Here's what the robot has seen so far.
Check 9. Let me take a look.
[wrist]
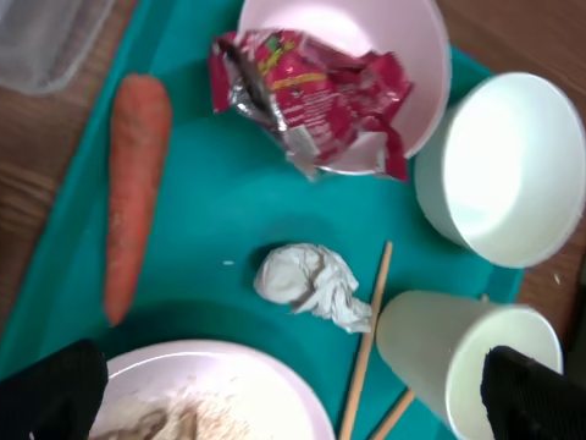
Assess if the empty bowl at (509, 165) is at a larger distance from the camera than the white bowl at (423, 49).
Yes
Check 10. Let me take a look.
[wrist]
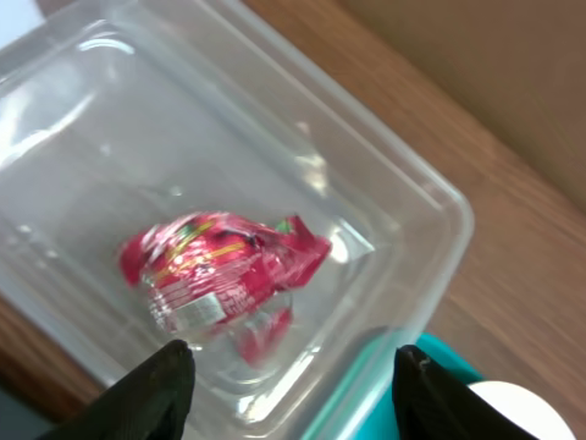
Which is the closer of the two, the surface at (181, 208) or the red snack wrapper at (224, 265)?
red snack wrapper at (224, 265)
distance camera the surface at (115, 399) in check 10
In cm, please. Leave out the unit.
6.5
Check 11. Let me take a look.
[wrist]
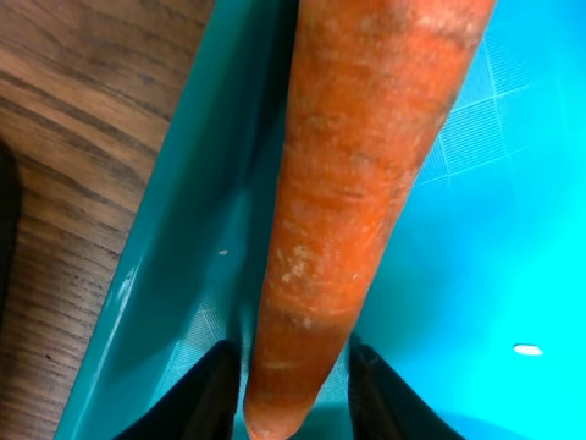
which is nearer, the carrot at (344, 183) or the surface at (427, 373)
carrot at (344, 183)
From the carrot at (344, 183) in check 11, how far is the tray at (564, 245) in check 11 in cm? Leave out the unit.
6.2
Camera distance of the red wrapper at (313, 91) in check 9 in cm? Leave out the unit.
19.2
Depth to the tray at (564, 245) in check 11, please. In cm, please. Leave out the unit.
8.8
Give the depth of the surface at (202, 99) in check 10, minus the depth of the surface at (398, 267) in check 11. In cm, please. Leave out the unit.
23.3
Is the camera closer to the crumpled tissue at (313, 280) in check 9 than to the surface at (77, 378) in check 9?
No
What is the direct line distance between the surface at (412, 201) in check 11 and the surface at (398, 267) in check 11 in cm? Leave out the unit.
1.5
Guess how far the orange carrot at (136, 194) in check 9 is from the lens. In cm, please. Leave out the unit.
19.9
